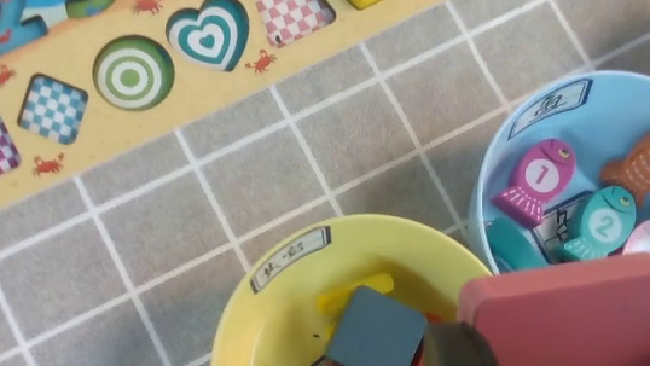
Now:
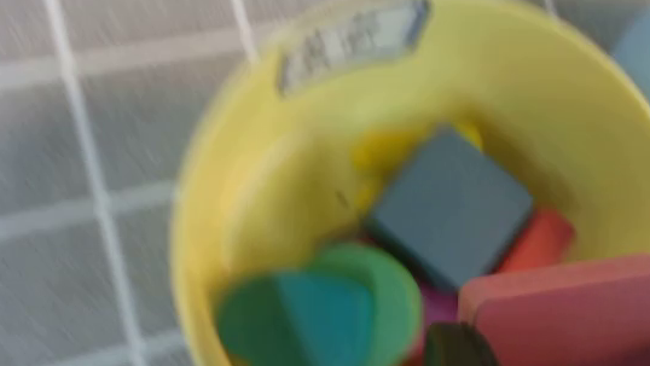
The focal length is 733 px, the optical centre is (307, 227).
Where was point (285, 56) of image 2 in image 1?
[253, 279]
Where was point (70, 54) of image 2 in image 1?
[134, 288]
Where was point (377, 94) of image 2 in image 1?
[321, 266]
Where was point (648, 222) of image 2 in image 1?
hidden
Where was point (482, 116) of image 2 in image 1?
[389, 264]
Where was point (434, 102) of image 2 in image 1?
[358, 261]
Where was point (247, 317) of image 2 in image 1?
out of view
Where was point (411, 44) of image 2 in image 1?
[329, 241]
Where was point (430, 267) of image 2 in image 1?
out of view
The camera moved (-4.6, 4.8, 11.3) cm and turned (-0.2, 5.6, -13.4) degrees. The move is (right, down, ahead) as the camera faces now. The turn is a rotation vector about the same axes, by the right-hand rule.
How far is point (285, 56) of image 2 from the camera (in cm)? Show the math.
Same point in image 1: (253, 279)
Lens distortion: small
With the camera's turn undone = (253, 279) rotated by (0.2, -5.6, 13.4) degrees = (170, 255)
Shift in y = 255 - 56 = 199 px
Pixels from centre = 255 - 227 = 28 px
Depth = (focal length * move down - pixels from centre * move ahead) / shift = (733 * 4.8 - 28 * 11.3) / 199 = (3518.4 - 316.4) / 199 = 3202 / 199 = 16.1 cm
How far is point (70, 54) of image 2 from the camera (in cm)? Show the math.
Same point in image 1: (134, 288)
Lens distortion: small
With the camera's turn undone = (134, 288) rotated by (0.2, -5.6, 13.4) degrees = (47, 236)
Shift in y = 236 - 54 = 182 px
Pixels from centre = 236 - 227 = 9 px
Depth = (focal length * move down - pixels from centre * move ahead) / shift = (733 * 4.8 - 9 * 11.3) / 182 = (3518.4 - 101.7) / 182 = 3416.7 / 182 = 18.8 cm
